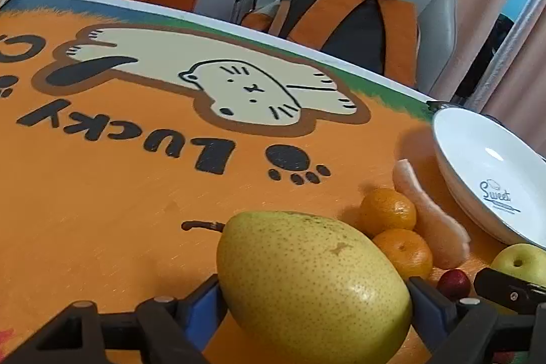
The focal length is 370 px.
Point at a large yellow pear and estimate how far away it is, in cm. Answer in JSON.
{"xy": [306, 283], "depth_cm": 11.1}
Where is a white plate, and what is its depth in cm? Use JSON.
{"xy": [495, 177], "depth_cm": 39.5}
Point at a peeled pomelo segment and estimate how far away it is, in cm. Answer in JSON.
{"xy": [445, 236], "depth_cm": 24.4}
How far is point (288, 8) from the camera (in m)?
0.658
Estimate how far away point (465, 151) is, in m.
0.392
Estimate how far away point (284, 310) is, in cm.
11.0
